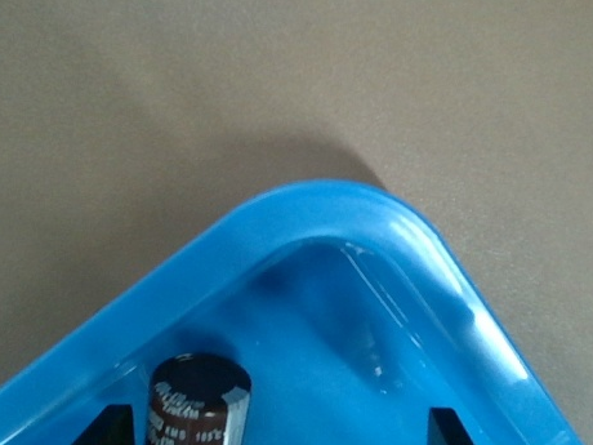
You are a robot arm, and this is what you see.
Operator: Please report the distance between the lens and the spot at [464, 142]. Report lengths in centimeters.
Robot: 14.6 cm, roughly.
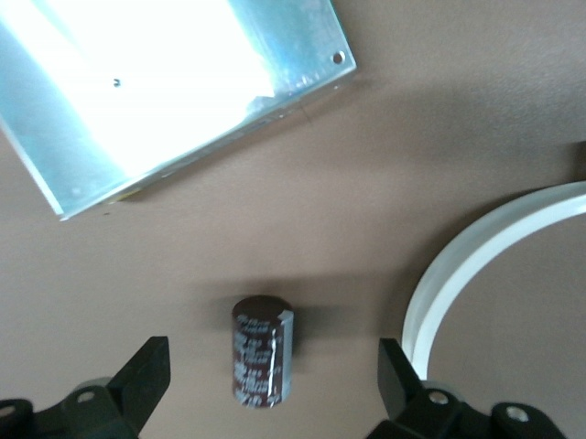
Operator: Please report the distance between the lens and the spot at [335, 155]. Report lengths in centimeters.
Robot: 16.3 cm, roughly.
